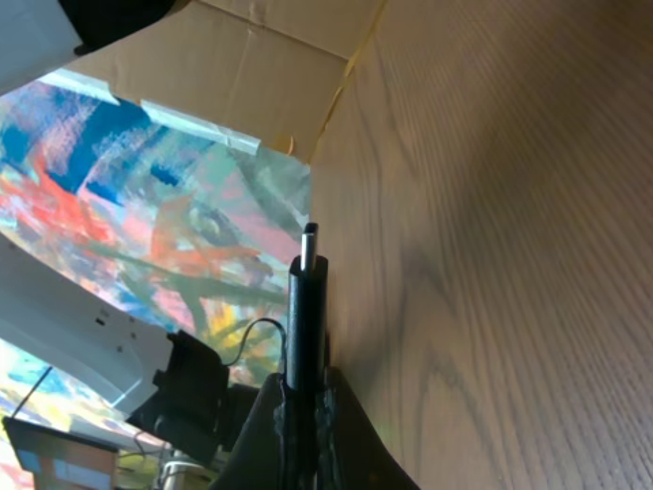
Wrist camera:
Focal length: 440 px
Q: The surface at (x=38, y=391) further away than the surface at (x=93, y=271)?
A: yes
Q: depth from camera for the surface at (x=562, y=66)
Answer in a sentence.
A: The camera is 256 mm from the surface at (x=562, y=66).
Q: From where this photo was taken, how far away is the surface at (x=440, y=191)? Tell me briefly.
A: Depth: 345 mm.
